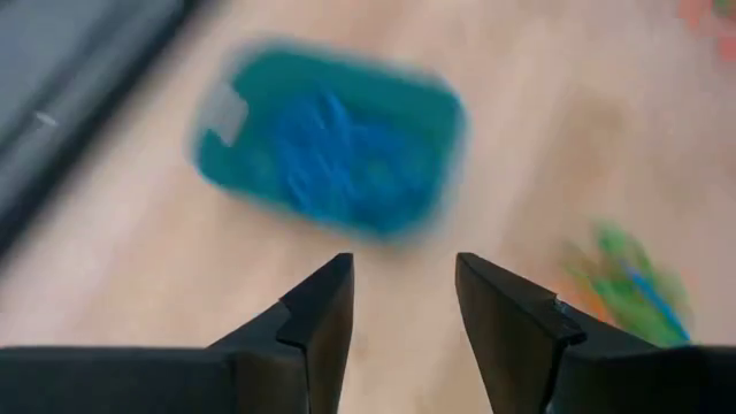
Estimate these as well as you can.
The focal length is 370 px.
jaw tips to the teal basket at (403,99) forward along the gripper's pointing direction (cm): 15.6
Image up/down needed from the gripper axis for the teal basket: up
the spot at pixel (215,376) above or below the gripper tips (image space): below
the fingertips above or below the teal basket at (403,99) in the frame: below
